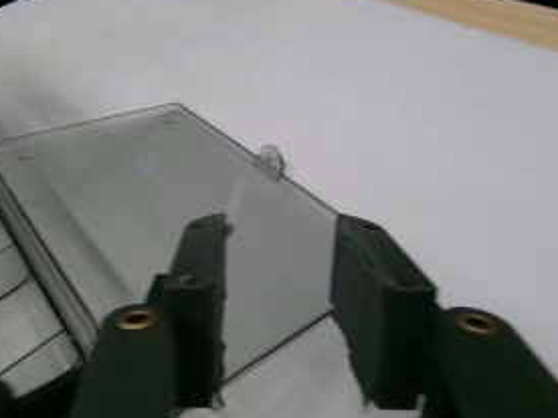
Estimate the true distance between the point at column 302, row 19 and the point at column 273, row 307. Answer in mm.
The real-world distance between the point at column 302, row 19 and the point at column 273, row 307 is approximately 251 millimetres.
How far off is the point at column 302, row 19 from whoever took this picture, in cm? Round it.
In this image, the depth of the point at column 302, row 19 is roughly 35 centimetres.
